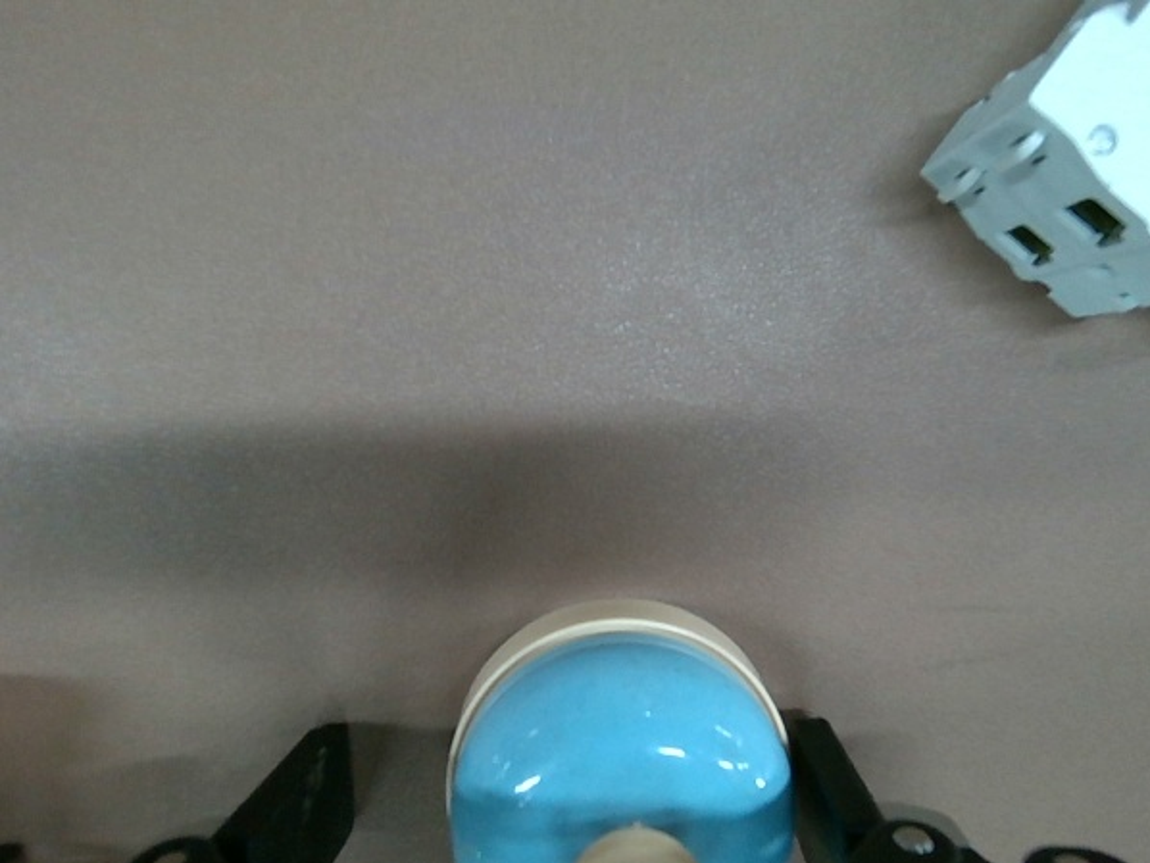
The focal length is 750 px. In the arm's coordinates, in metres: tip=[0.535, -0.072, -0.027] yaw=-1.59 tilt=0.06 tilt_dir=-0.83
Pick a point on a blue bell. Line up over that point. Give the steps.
Blue bell: pixel (620, 771)
Where the gripper would land: (570, 735)
Gap right in the picture ≈ 0.009 m
Gap up in the picture ≈ 0.018 m (measured parallel to the ground, though from here the point appears below the landing spot)
Picture right, in the arm's axes = (cos(yaw), sin(yaw)) = (cos(-1.59), sin(-1.59)) = (-0.019, -1.000)
Picture up, in the arm's axes = (-sin(yaw), cos(yaw)) = (1.000, -0.019)
Move = gap right × picture right + gap up × picture up = 0.009 × (-0.019, -1.000) + 0.018 × (1.000, -0.019) = (0.018, -0.009) m
Goal = tip + move = (0.535, -0.072) + (0.018, -0.009) = (0.553, -0.081) m
Length of the move = √(0.018² + (-0.009)²) = 0.02012 m
Lined up already (within 0.02 m)? 0.02012 ≥ 0.02, so no
